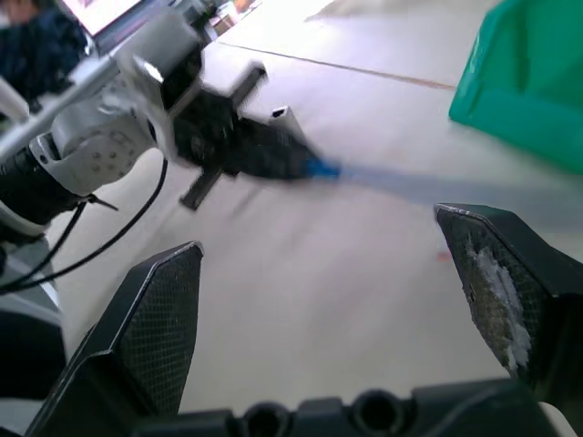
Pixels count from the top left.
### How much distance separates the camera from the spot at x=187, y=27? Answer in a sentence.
The distance between the lens and the spot at x=187, y=27 is 7.4 in.

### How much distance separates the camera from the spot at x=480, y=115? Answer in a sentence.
The distance between the lens and the spot at x=480, y=115 is 8.9 in.

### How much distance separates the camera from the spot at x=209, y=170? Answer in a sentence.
The distance between the lens and the spot at x=209, y=170 is 9.4 in.

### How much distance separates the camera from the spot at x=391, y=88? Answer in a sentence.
The distance between the lens and the spot at x=391, y=88 is 13.3 in.

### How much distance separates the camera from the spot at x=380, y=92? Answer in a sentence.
The distance between the lens and the spot at x=380, y=92 is 13.4 in.

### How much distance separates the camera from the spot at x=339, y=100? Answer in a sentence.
The distance between the lens and the spot at x=339, y=100 is 14.0 in.

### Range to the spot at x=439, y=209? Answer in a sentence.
The distance between the camera and the spot at x=439, y=209 comes out to 4.0 in.

